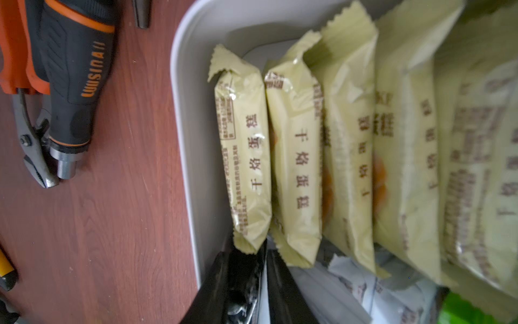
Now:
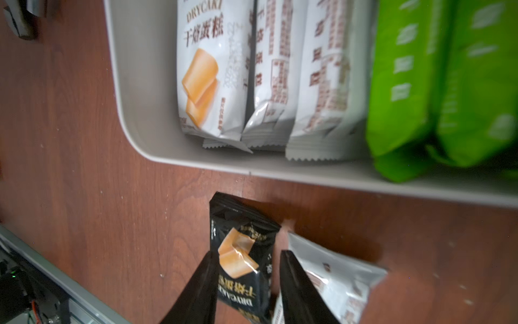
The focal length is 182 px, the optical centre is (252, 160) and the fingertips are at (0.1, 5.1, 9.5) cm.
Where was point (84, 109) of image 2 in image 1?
[120, 252]
